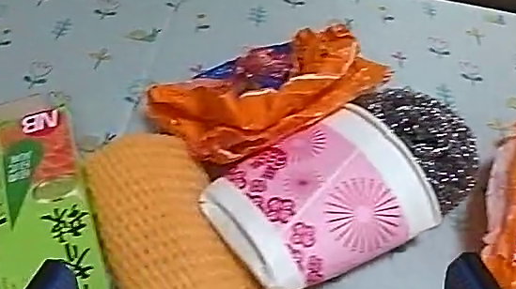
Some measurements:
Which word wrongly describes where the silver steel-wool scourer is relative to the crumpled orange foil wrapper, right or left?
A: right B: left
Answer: B
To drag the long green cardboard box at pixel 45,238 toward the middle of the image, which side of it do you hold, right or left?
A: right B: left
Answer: A
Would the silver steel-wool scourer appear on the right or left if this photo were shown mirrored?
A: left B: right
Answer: A
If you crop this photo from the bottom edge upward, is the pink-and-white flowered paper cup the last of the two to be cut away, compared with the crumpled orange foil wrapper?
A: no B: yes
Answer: A
